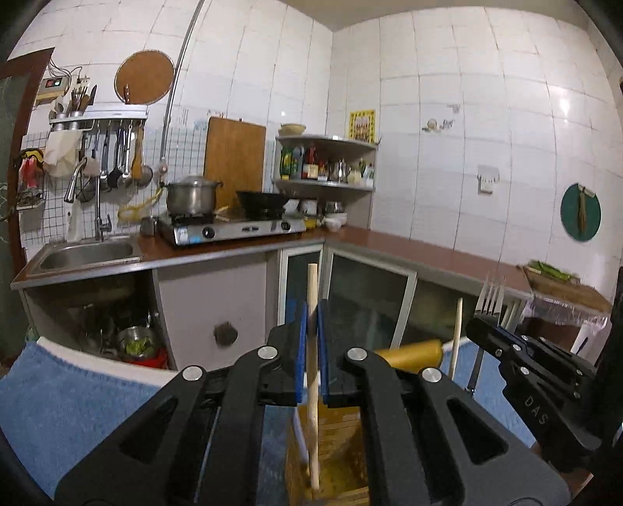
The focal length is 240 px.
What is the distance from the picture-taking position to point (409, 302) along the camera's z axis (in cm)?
101.9

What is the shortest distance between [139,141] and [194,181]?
47.3 cm

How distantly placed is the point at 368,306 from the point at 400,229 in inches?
25.90

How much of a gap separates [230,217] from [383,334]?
3.258ft

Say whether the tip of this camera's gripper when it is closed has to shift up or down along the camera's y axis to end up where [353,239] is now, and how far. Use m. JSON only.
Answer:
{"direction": "up", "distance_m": 0.088}

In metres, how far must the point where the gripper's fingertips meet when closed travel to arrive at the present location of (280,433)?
0.205

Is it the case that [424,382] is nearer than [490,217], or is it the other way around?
[424,382]

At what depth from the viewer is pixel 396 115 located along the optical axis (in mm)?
1468

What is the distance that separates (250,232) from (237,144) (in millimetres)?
707

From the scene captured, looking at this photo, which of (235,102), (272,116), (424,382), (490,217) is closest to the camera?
(424,382)

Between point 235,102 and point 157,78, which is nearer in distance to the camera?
point 157,78

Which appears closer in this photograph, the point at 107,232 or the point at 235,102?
the point at 107,232

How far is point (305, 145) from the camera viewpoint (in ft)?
5.226

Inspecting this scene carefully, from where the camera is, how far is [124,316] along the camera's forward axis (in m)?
0.945

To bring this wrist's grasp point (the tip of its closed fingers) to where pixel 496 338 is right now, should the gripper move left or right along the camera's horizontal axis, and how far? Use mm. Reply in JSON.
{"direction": "right", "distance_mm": 124}

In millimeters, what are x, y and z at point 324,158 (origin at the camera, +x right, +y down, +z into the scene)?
(97, -658, 1679)

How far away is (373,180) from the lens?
65.74 inches

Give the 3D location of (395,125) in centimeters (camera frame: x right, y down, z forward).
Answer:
(60.6, -88.6, 149.9)

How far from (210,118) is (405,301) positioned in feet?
4.832

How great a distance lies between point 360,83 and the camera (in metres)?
1.611

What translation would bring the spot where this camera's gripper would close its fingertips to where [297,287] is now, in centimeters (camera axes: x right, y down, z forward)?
(-7.3, 17.4, 114.6)

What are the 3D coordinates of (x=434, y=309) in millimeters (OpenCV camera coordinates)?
(567, 281, 975)

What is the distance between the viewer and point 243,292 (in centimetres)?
109.8

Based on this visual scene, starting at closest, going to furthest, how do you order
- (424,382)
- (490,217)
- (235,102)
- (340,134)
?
(424,382), (490,217), (235,102), (340,134)

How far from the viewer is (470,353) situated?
373 mm

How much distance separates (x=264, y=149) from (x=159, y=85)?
33.89 inches

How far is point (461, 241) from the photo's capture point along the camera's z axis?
130.0 cm
